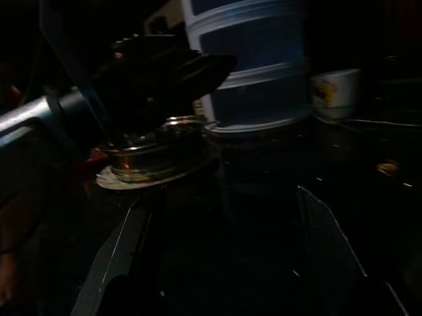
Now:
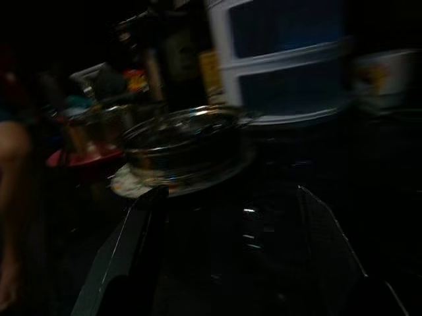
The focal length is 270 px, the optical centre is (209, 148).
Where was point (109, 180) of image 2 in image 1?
[95, 177]
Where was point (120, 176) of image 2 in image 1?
[104, 174]
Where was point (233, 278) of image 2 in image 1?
[172, 238]
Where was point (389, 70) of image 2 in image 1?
[337, 87]
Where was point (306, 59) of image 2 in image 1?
[265, 77]
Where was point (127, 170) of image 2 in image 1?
[109, 170]
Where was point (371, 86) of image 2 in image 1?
[324, 100]
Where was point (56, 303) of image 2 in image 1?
[43, 258]
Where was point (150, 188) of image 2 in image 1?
[127, 183]
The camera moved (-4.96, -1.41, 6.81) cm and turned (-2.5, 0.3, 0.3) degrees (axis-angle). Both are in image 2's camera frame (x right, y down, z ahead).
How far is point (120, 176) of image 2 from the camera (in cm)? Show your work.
Match in image 1: (104, 174)
Lens distortion: small
With the camera's turn undone = (104, 174) rotated by (2.5, -0.3, -0.3) degrees = (103, 163)
Shift in x = 103 - 120 = -17 px
Pixels from centre = 103 - 209 = -106 px
Depth = (focal length × move right - pixels from centre × move ahead) / shift = (270 × (-4.96) - (-106) × 6.81) / (-17) = (-1339.2 - (-721.86)) / (-17) = -617.34 / (-17) = 36.3 cm
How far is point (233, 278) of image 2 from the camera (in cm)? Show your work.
Match in image 1: (172, 238)
Lens distortion: small
With the camera's turn undone = (172, 238) rotated by (2.5, -0.3, -0.3) degrees = (172, 225)
Shift in x = 172 - 233 = -61 px
Pixels from centre = 172 - 209 = -37 px
Depth = (focal length × move right - pixels from centre × move ahead) / shift = (270 × (-4.96) - (-37) × 6.81) / (-61) = (-1339.2 - (-251.97)) / (-61) = -1087.23 / (-61) = 17.8 cm
